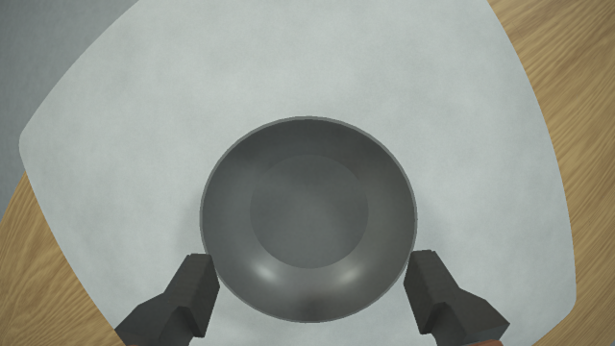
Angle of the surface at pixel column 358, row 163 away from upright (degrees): 52°
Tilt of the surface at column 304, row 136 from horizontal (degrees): 45°
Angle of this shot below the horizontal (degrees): 82°
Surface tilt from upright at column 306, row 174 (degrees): 90°
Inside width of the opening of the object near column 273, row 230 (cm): 10 centimetres
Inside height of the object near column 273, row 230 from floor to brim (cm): 3 centimetres
